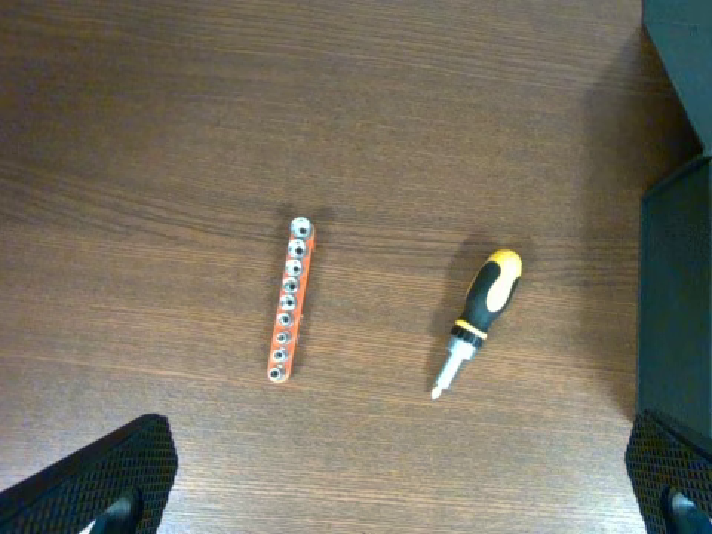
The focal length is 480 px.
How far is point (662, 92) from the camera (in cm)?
41.1
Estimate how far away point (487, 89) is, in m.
0.406
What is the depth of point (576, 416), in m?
0.355
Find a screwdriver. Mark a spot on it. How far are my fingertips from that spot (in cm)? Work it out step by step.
Where the fingertips would meet: pixel (400, 438), depth ≈ 9.5 cm
Screwdriver: pixel (494, 284), depth ≈ 34.2 cm
Ahead = object depth - fingertip depth = 34.2 - 9.5 = 24.7 cm
Right of the fingertips ≈ 6.4 cm
Down from the fingertips ≈ -2.2 cm
Distance = √(ahead² + right² + down²) = √(24.7² + 6.4² + (-2.2)²) = 25.6 cm
